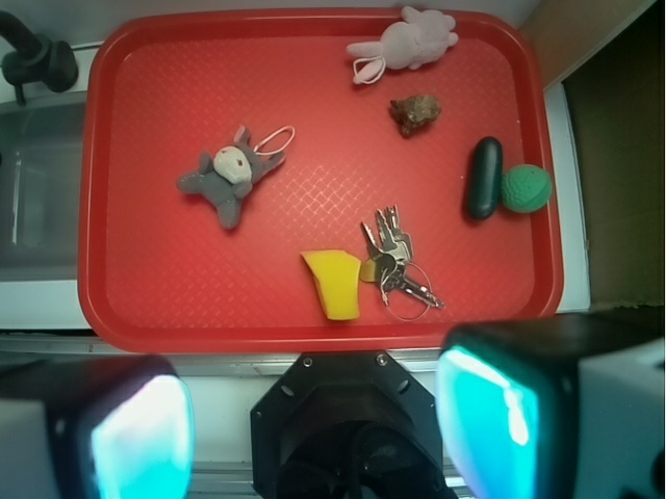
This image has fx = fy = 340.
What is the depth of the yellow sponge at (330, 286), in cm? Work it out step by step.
Real span ≈ 5.5 cm
Endpoints: (330, 250), (330, 319)
Apparent span = 319 - 250 = 69 px
Depth = focal length * real span / apparent span = 340 * 5.5 / 69 = 27.1 cm
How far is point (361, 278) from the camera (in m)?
0.286
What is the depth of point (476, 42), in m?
0.311
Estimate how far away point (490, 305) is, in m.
0.291
